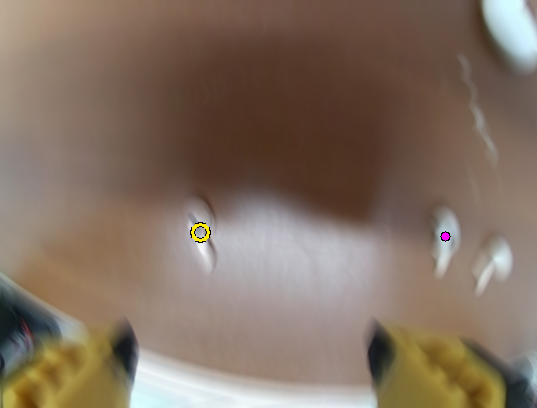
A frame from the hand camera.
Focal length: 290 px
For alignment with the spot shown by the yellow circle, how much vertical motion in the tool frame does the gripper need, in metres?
Just 0.01 m up.
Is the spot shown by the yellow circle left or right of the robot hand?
My answer: left.
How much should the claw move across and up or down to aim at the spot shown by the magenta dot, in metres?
Move 0.10 m right and 0.01 m up to align with the spot shown by the magenta dot.
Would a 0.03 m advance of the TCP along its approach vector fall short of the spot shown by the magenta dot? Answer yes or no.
Yes.
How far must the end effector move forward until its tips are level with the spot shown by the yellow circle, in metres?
Roughly 0.06 m ahead of the tips.
